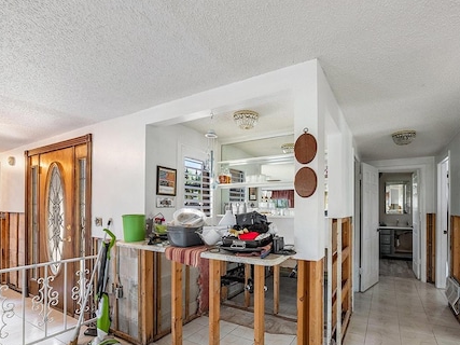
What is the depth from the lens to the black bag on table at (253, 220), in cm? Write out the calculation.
Edges: (235, 219), (269, 223)
True span parallel to the image plane ≈ 28.0 cm
Span in pixels = √((269 - 235)² + (223 - 219)²) = 34 px
Focal length ≈ 250 px
Depth = focal length × true span / span in pixels = 250 × 28.0 / 34 = 205.9 cm
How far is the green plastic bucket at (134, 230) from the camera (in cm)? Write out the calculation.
Edges: (134, 214), (134, 242)
True span parallel to the image plane ≈ 28.0 cm
Span in pixels = 242 - 214 = 28 px
Depth = focal length × true span / span in pixels = 250 × 28.0 / 28 = 250.0 cm
